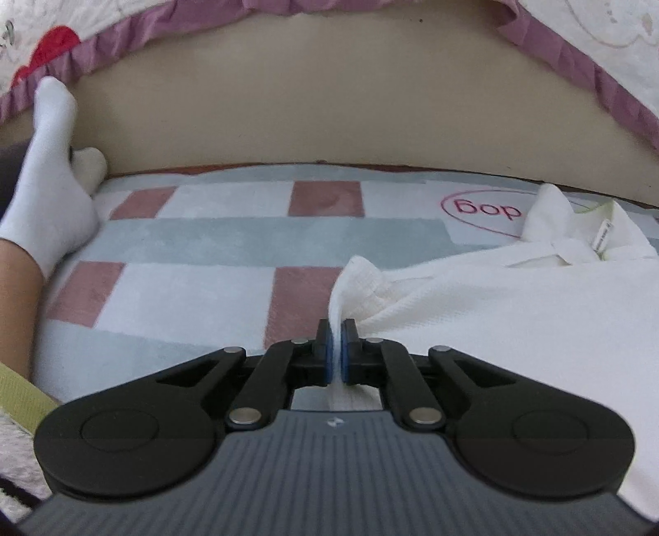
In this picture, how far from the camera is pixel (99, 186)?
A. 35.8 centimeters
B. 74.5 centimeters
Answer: A
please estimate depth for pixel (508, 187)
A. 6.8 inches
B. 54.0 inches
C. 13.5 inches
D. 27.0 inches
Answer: C
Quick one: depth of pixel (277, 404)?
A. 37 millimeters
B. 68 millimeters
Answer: B
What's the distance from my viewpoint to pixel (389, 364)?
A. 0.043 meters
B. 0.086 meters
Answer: B
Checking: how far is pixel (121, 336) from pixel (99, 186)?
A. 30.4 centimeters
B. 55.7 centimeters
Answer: A
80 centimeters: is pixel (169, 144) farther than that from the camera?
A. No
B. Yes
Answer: A
